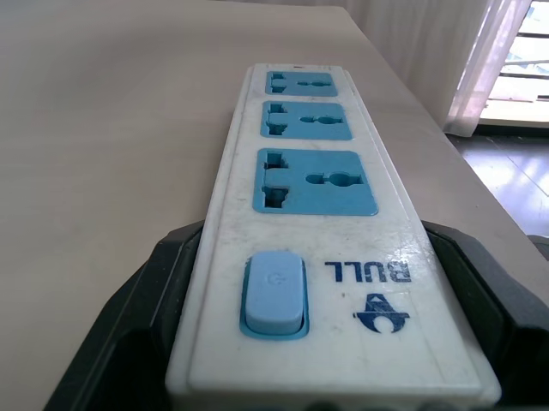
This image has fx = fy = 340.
**Question:** If you stretched a string from the power strip at (313, 223) straight to point (177, 181), how long would it be? Round it. Tell me briefly.
**Answer:** The distance is about 0.08 m.

**Question:** ok so point (373, 311) and point (177, 181), which one is further away from the camera in this shot
Tell me briefly.
**Answer:** Probably point (177, 181).

**Question:** Determine whether the power strip at (313, 223) is positioned at a distance of less than 0.06 m from the camera. Return a boolean.
**Answer:** false

**Question:** So how far away from us is point (360, 263) in this picture? Round it. Tell me briefly.
**Answer:** 0.08 m from the camera.

**Question:** Depth of point (390, 298) from the viewer? Round it. Tell me briefly.
**Answer:** It's about 0.07 m away.

**Question:** Determine the distance from point (360, 263) to point (390, 298). Round it. Tell me briefly.
**Answer:** roughly 0.01 m

**Question:** Is point (339, 91) further away from the camera than point (431, 353)? Return a boolean.
**Answer:** true

